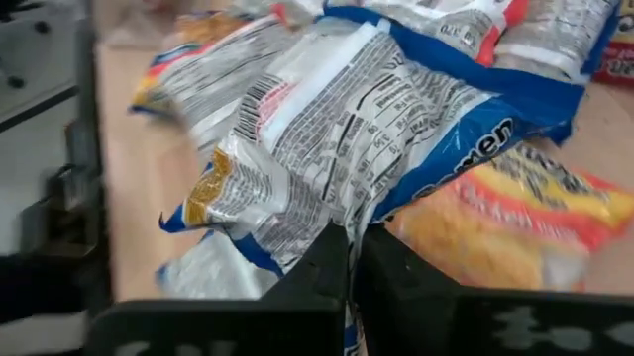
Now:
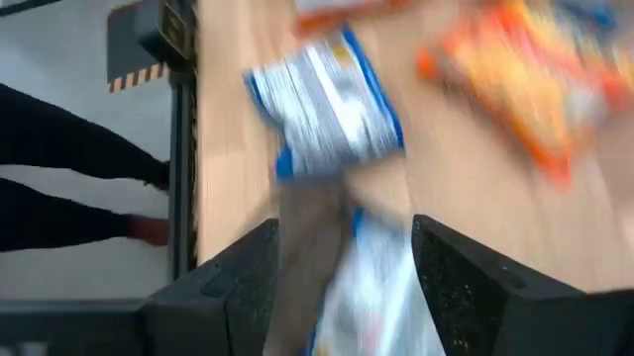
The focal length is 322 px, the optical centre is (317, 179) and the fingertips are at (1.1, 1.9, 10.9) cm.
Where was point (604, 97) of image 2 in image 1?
[586, 251]
